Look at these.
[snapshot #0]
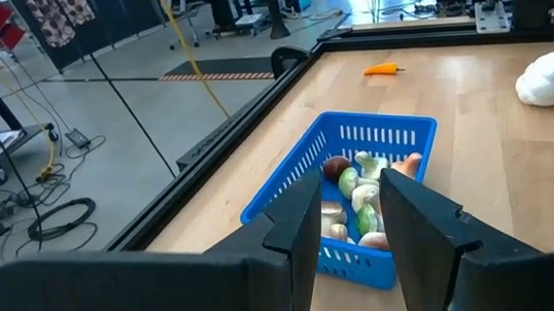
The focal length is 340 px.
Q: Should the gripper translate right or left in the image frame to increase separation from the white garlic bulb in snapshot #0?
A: Left.
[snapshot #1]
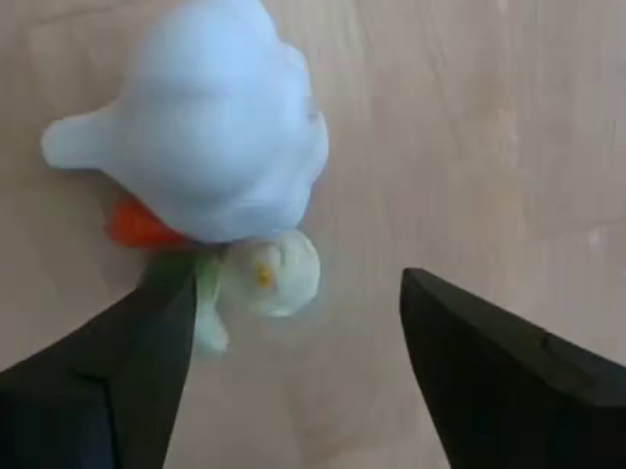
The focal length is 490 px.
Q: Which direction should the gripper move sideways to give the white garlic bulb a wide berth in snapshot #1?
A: Right.
